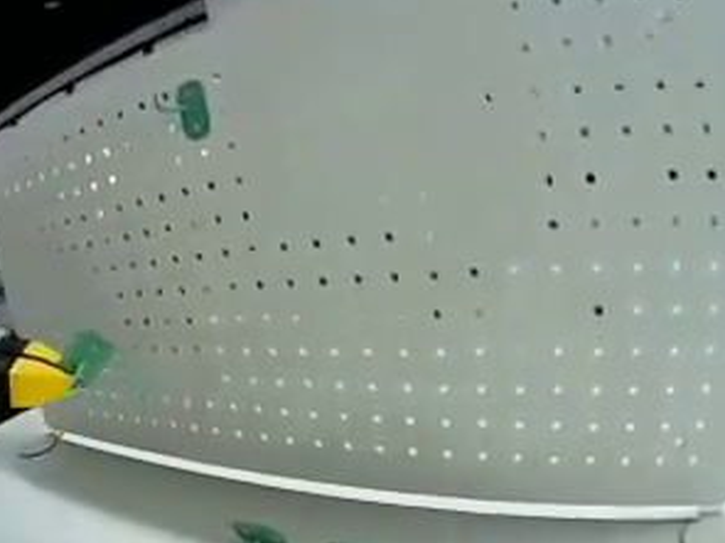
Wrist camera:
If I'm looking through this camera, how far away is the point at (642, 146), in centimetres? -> 26.4cm
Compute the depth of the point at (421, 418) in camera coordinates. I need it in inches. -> 14.0in
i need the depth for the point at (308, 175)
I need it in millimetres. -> 341mm
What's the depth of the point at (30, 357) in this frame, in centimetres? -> 28.2cm
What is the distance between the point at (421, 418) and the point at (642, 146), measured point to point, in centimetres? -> 23.2cm
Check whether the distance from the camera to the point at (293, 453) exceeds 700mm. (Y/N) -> N
